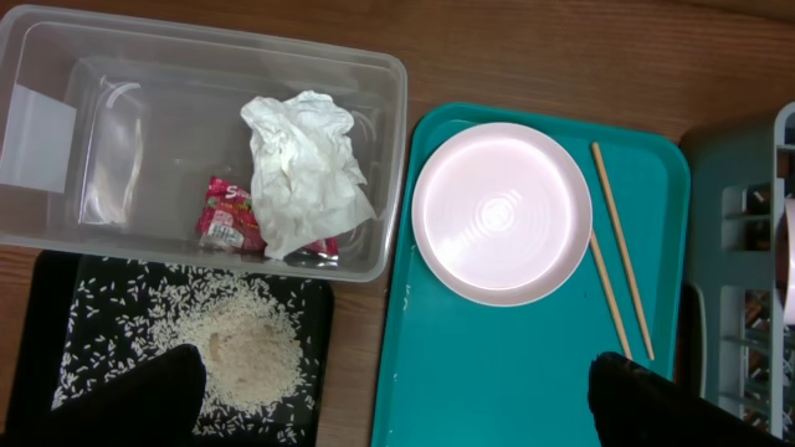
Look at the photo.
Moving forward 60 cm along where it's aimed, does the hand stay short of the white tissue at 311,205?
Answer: No
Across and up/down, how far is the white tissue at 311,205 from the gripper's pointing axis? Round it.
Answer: Shift 0.08 m to the left and 0.08 m down.
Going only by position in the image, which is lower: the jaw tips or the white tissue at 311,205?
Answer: In the image, the jaw tips appear lower than the white tissue at 311,205.
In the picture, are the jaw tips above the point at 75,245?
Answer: No.
